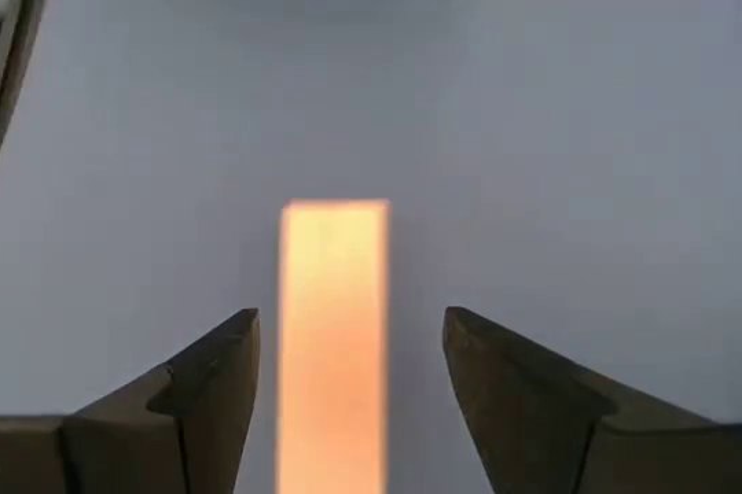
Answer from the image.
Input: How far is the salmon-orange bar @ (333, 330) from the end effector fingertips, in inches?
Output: Approx. 0.7 in
